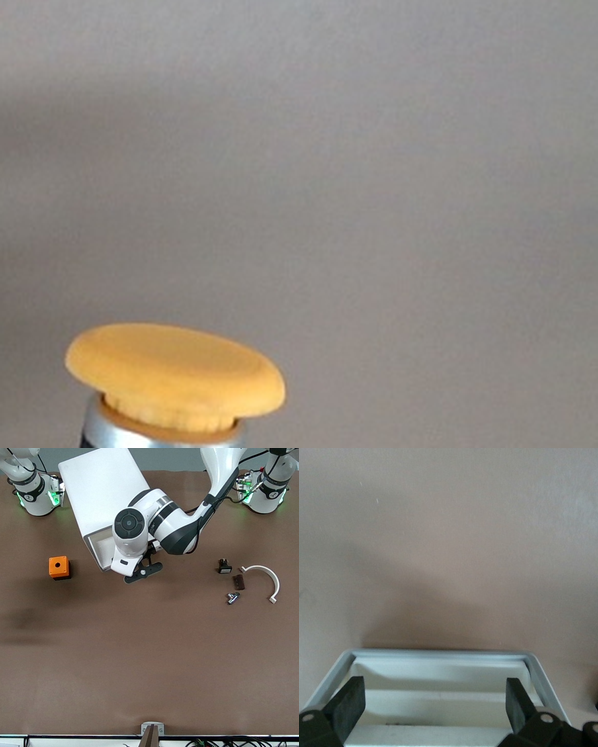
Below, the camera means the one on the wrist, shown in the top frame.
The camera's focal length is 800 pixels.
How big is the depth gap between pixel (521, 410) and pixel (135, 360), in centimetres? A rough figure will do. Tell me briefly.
About 27 cm.
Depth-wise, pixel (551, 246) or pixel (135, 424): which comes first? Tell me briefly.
Should be pixel (135, 424).
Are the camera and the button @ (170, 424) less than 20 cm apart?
Yes.
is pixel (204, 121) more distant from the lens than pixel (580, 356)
No.
